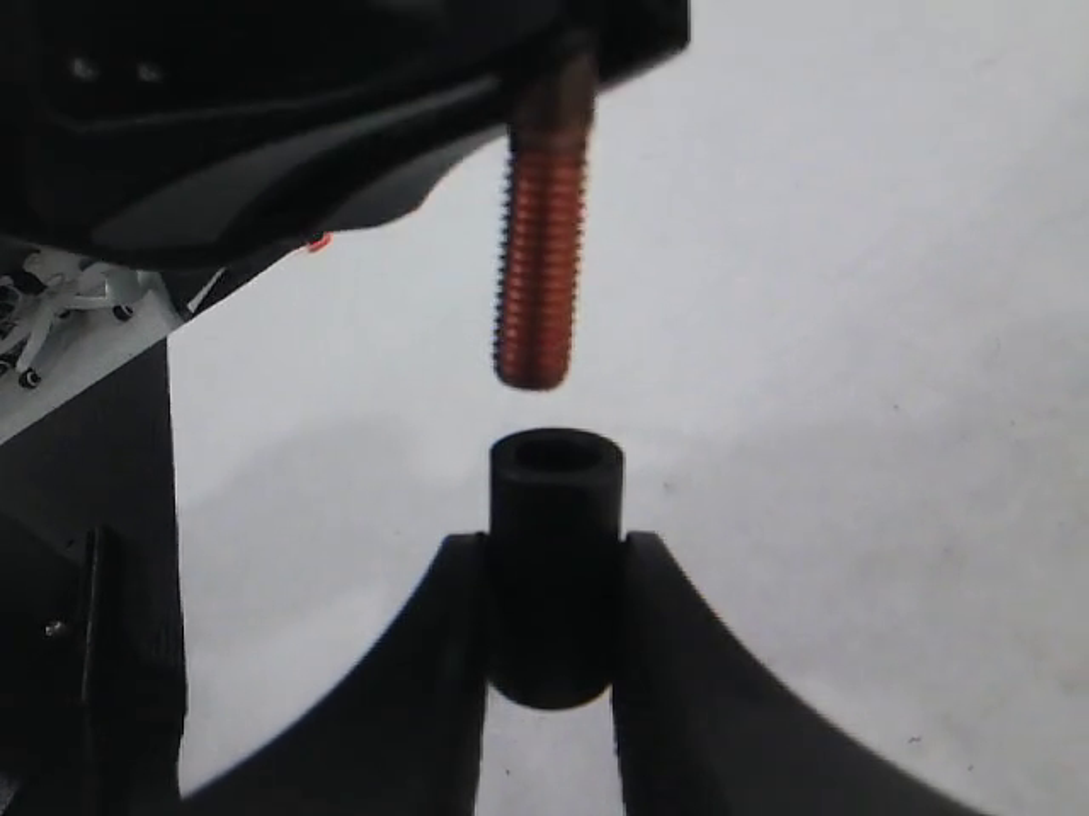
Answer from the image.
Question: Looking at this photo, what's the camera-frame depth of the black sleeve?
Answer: Close to 4 inches.

